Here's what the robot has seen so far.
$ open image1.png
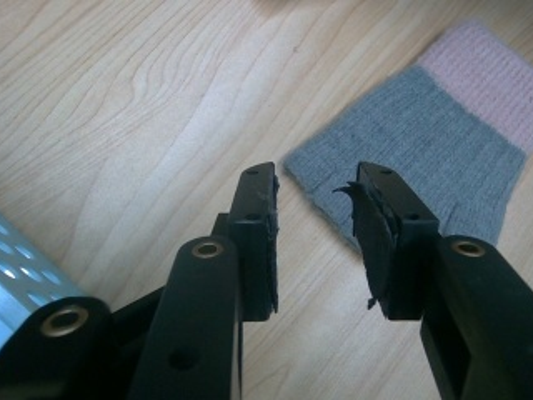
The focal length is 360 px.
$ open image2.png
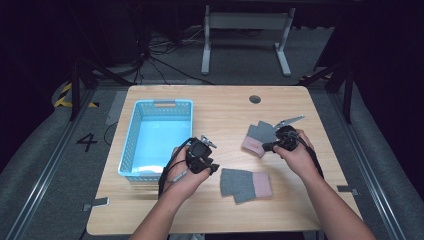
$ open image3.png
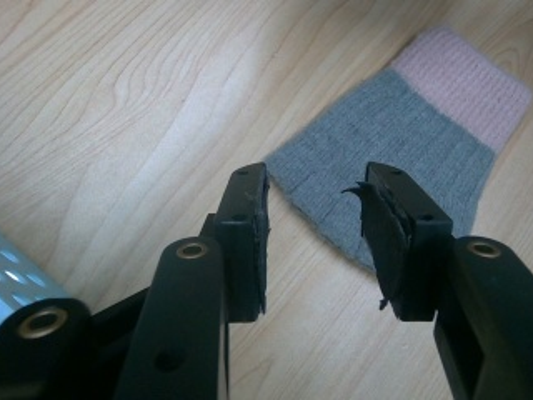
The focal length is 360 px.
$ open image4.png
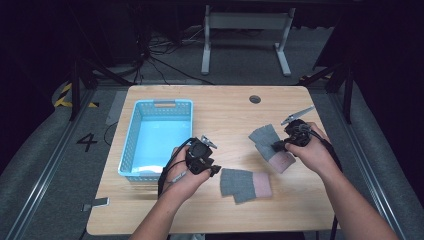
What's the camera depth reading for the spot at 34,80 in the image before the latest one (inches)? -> 8.0
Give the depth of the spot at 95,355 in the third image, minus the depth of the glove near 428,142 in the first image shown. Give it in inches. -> -5.3
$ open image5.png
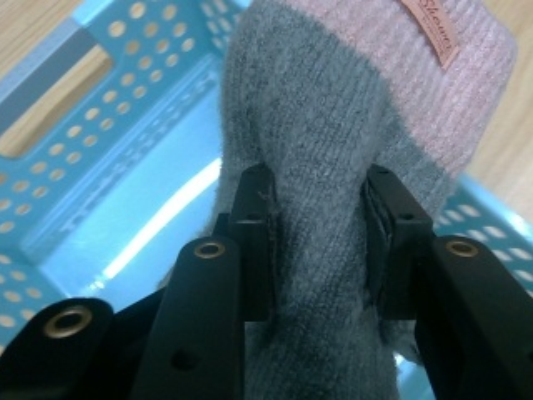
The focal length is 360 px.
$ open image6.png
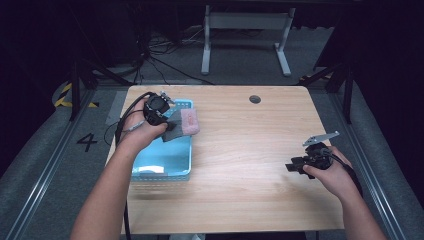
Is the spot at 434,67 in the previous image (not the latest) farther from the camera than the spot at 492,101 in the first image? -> no
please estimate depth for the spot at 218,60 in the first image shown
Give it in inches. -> 8.2
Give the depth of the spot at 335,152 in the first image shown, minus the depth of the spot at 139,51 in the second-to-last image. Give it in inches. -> -1.2
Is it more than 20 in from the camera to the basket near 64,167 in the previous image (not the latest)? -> no
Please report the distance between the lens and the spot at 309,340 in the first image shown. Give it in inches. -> 6.8
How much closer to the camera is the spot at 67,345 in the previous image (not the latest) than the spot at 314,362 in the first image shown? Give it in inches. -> 4.4
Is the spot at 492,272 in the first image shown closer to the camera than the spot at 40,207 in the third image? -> yes
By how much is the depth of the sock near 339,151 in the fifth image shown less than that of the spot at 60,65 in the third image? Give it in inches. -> 4.2
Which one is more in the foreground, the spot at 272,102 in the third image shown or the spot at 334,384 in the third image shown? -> spot at 334,384 in the third image shown
